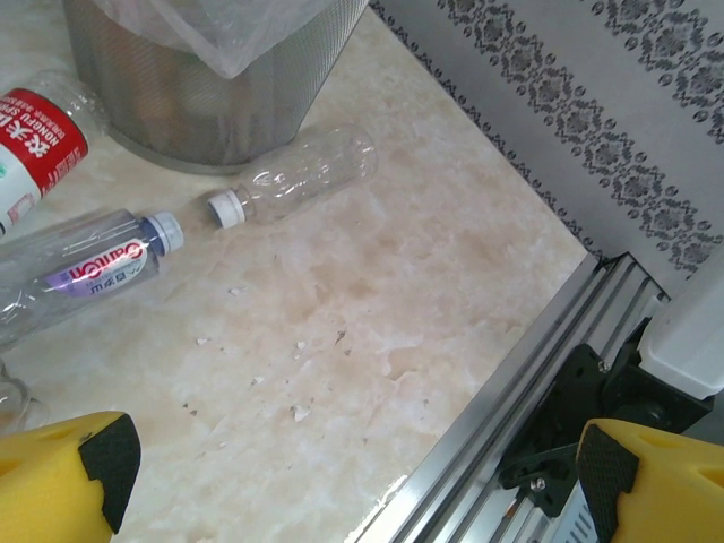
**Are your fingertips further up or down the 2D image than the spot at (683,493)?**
Up.

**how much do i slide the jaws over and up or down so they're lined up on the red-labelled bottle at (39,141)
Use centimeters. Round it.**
Left: 23 centimeters; up: 2 centimeters.

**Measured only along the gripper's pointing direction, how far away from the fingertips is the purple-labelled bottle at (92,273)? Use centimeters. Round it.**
~19 centimeters.

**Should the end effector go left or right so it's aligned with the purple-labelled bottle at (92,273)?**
Left.

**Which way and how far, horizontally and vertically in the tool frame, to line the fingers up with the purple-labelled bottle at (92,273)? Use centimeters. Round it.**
Left: 18 centimeters; down: 6 centimeters.

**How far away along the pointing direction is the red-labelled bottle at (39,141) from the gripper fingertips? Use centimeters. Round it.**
~25 centimeters.

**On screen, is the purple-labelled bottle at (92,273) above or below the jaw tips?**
Above.

